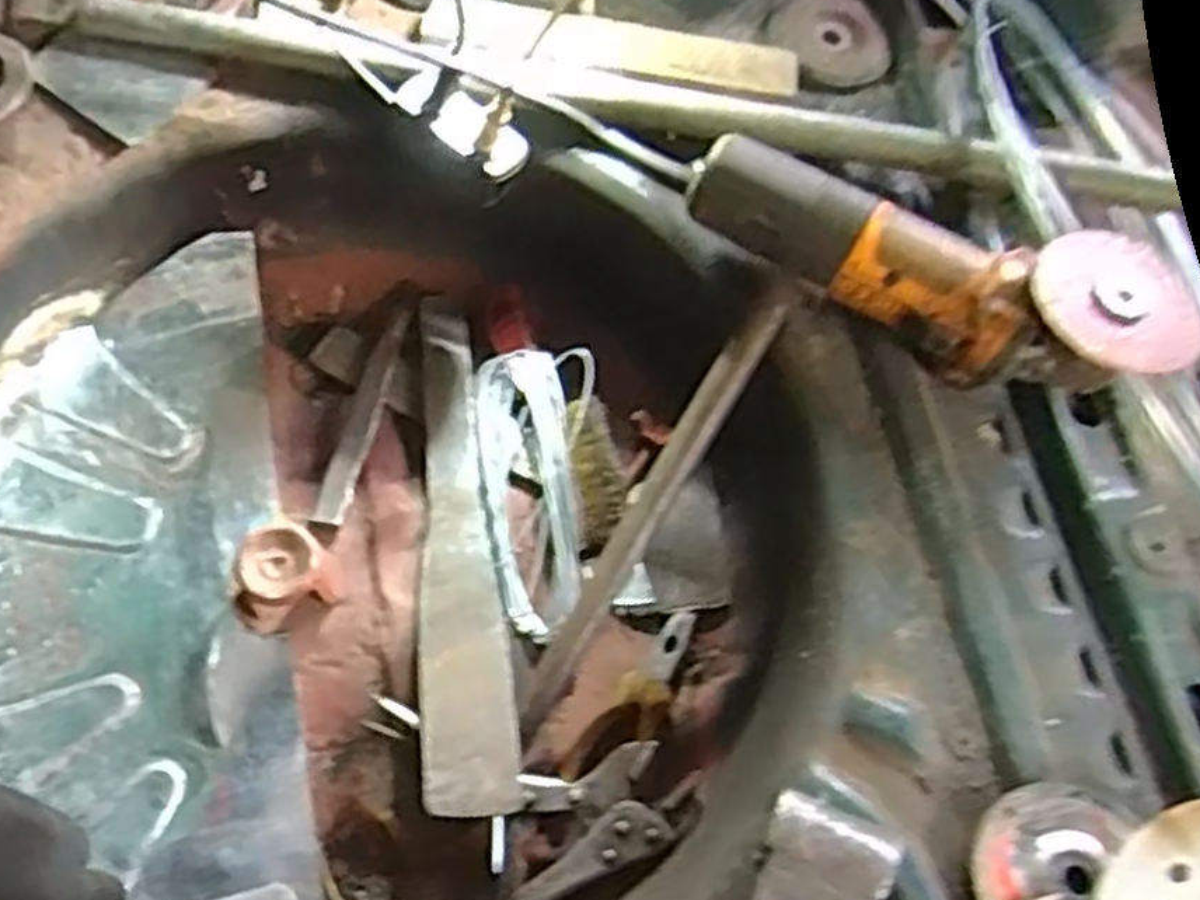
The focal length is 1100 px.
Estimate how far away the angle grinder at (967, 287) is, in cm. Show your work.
Endpoints: (687, 209), (1199, 343)
Real span ≈ 32.2 cm
Span in pixels = √((1199 - 687)² + (343 - 209)²) = 529 px
Distance = focal length × real span / span in pixels = 1100 × 32.2 / 529 = 67.0 cm
